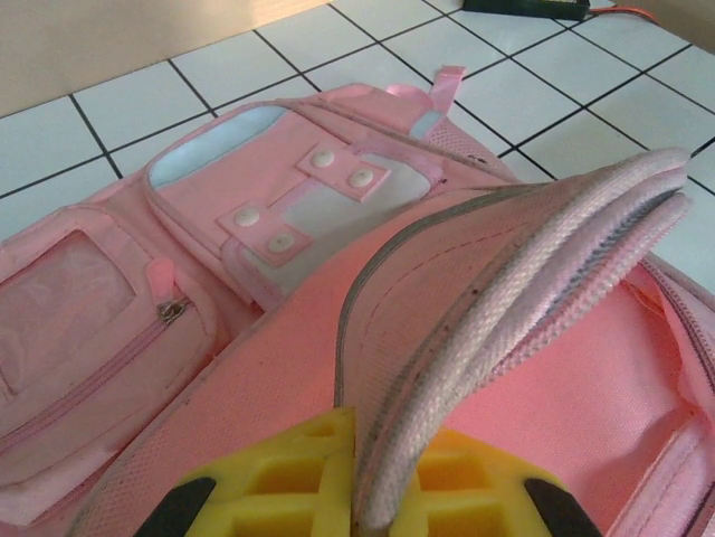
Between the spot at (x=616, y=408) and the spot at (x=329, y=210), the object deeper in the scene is the spot at (x=329, y=210).
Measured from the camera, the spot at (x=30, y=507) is 19.3cm away.
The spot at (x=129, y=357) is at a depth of 22.8cm.
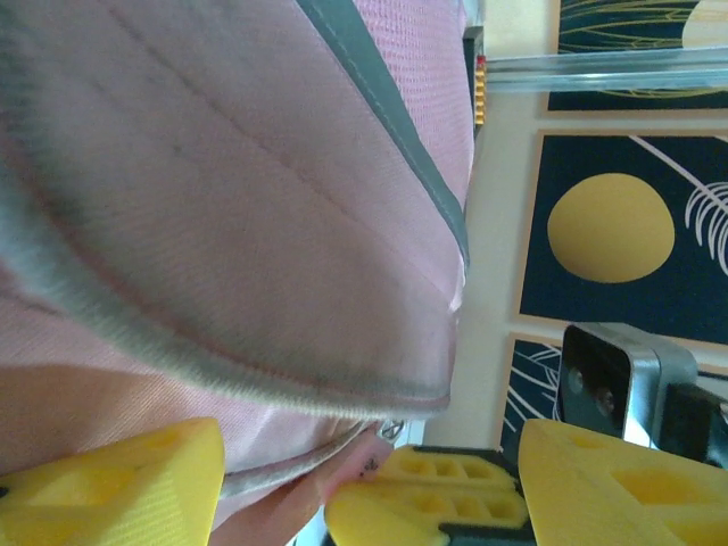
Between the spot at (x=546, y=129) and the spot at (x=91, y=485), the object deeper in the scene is the spot at (x=546, y=129).
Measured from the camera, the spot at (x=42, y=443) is 7.3cm away.
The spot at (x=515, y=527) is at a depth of 13.8cm.
